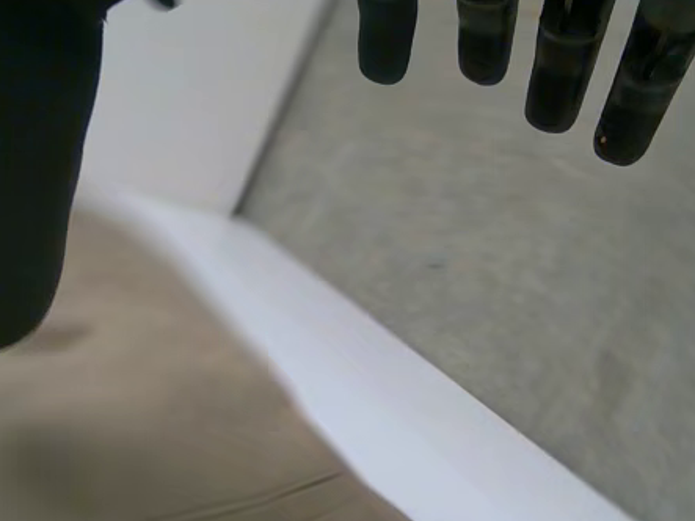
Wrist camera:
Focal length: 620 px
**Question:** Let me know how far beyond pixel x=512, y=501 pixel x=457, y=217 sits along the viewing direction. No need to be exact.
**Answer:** Something like 23 centimeters.

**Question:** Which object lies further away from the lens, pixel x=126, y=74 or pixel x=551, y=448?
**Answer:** Pixel x=126, y=74 is farther.

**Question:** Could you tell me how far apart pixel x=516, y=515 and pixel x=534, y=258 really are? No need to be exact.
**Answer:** I'd say 28 centimeters.

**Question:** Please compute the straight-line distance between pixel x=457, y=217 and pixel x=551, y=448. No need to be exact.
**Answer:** Close to 28 centimeters.

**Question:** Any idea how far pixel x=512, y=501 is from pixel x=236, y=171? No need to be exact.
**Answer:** The distance is about 63 centimeters.

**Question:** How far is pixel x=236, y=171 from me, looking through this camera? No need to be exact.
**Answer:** Close to 94 centimeters.

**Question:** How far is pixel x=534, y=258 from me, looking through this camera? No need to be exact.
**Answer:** It's about 67 centimeters away.

